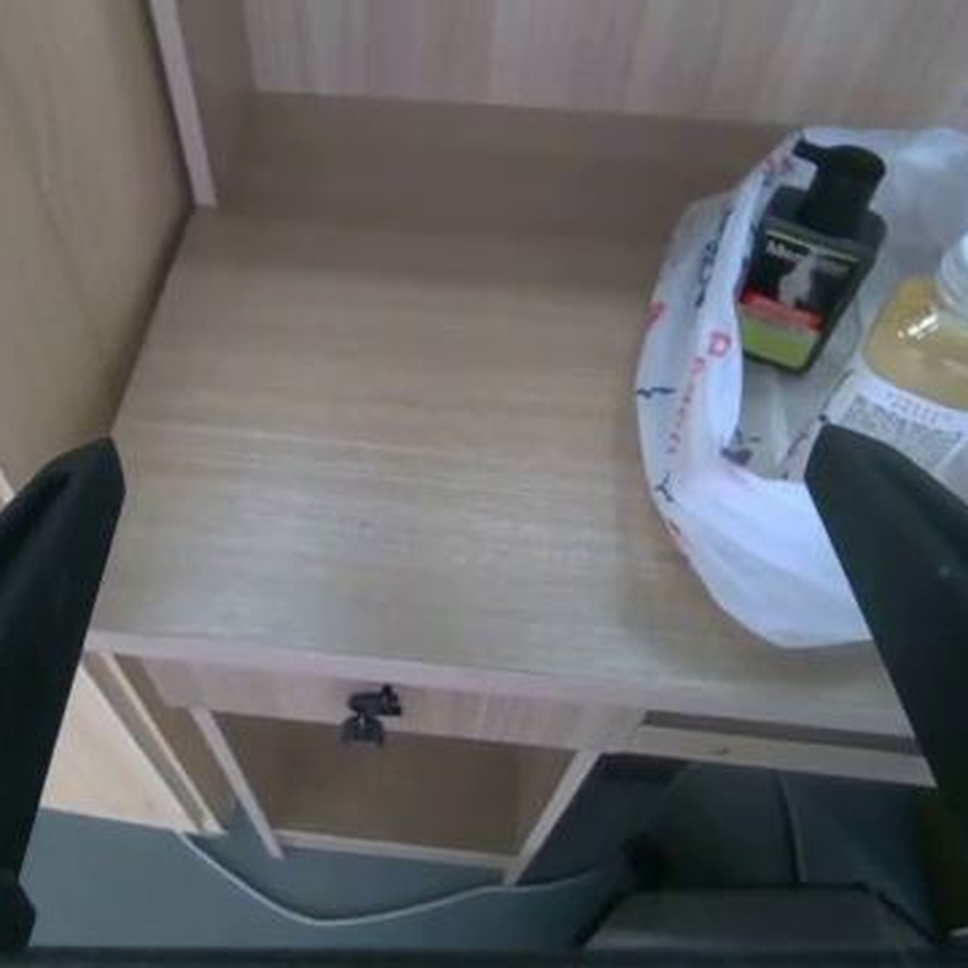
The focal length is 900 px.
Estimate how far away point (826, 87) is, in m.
0.67
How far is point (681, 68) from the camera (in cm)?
66.7
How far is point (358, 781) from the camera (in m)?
1.00
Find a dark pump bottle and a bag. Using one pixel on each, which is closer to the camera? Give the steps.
Dark pump bottle: at (818, 229), depth: about 47.7 cm
Bag: at (721, 407), depth: about 41.0 cm
Depths: 41.0 < 47.7
Answer: bag
